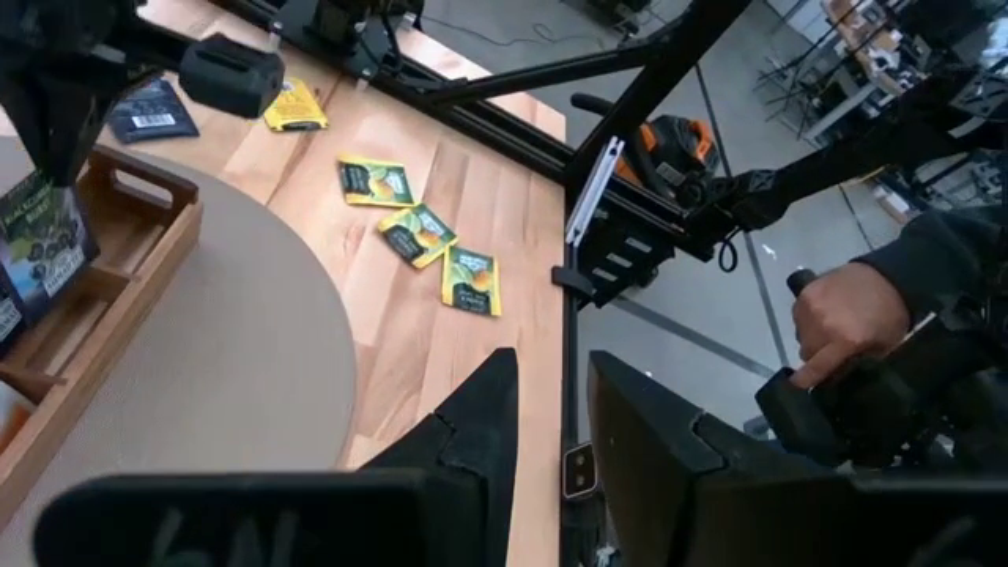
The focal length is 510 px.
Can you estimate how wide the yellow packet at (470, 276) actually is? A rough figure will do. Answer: 0.06 metres
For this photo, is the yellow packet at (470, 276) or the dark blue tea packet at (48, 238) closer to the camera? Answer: The dark blue tea packet
